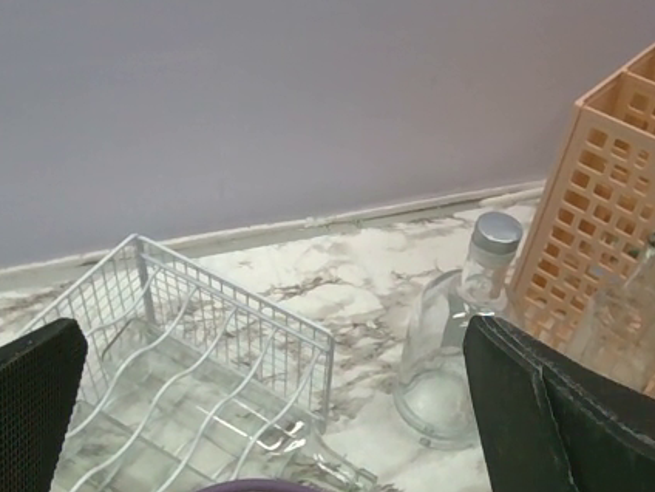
Which is the closer of the two, the wine rack at (187,348) or the point at (652,119)?
=> point at (652,119)
how far past the point at (570,291) is the point at (532,3), depth-wise
Answer in inches.
=> 3.9
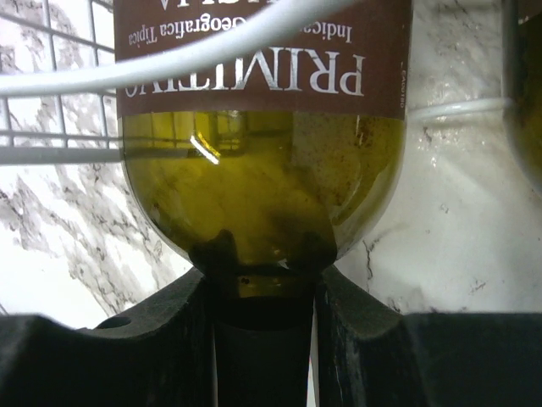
Which is the closer of the two, the point at (280,383) or the wine bottle at (261,170)?
=> wine bottle at (261,170)
how far past the point at (238,146) is the point at (63,232), depth-wise
Answer in inches.
=> 5.6
